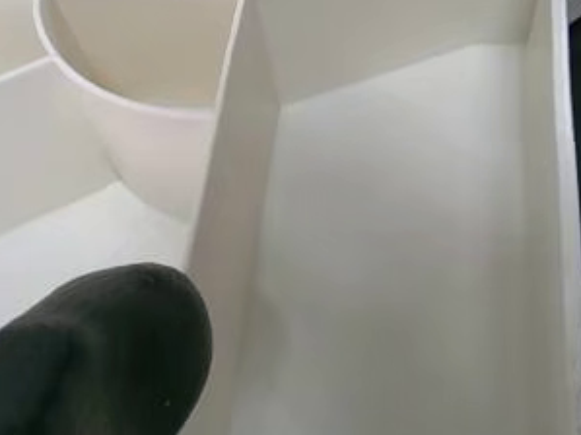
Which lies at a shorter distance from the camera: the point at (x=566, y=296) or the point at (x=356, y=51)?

point at (x=566, y=296)

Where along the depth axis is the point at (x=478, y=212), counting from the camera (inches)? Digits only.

6.5

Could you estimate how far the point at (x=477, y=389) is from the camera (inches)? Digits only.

5.6

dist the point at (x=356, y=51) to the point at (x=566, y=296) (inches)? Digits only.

3.9

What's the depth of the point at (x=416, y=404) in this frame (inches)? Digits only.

5.8

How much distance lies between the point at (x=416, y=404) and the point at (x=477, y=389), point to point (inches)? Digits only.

0.5

